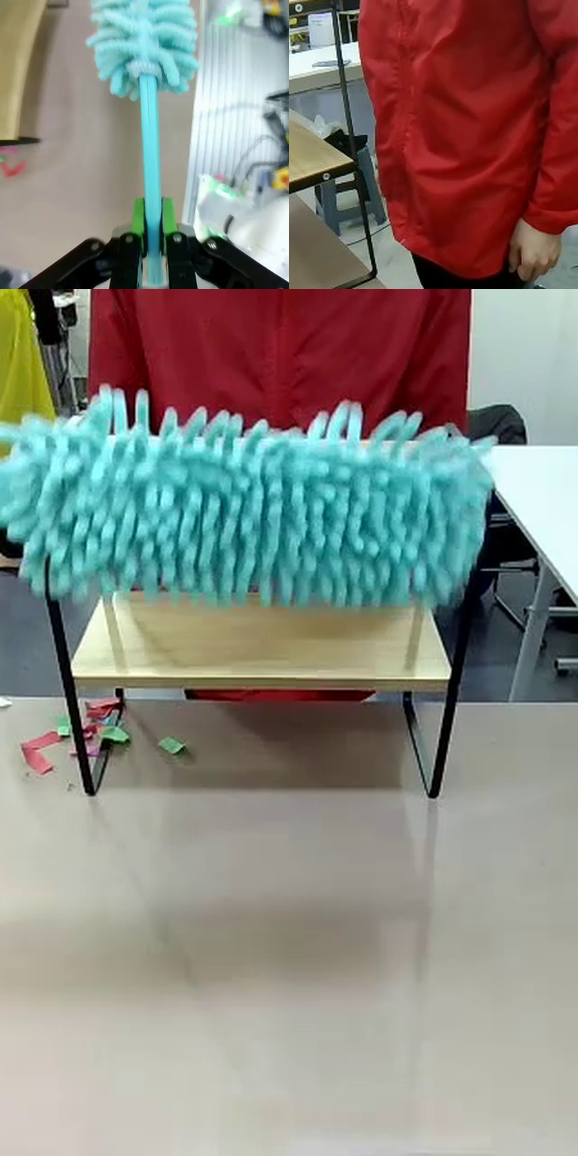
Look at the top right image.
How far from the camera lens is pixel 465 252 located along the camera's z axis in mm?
685

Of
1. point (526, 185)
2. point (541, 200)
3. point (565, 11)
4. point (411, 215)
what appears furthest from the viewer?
point (411, 215)

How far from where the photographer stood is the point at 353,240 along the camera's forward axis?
2.23m

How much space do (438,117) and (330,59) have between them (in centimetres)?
160.3

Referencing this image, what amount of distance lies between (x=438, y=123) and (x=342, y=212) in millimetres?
1825

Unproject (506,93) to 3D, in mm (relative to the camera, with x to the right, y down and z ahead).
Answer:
(97, -69, 611)

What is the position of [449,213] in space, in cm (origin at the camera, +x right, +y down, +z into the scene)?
(2.3, 10.1, 67.2)

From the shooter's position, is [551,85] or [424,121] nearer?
[551,85]

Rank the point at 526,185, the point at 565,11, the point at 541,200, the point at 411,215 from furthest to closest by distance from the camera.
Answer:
1. the point at 411,215
2. the point at 526,185
3. the point at 541,200
4. the point at 565,11

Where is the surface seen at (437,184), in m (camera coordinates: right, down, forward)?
(0.006, 0.058, 0.675)

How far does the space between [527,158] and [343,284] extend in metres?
0.30

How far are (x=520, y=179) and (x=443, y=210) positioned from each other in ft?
0.40

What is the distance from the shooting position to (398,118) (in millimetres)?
742

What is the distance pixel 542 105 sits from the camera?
62.3 centimetres

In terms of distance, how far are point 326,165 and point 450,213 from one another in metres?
0.24

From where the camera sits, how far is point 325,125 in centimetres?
233.1

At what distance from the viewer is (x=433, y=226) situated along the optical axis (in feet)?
2.29

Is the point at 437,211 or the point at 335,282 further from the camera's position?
the point at 437,211

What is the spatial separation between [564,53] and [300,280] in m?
0.45

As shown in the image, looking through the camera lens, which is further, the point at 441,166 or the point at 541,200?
the point at 441,166

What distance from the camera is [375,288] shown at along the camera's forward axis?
0.55 m

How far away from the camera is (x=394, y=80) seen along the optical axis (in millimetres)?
730

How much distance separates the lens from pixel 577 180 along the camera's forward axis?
0.58 meters
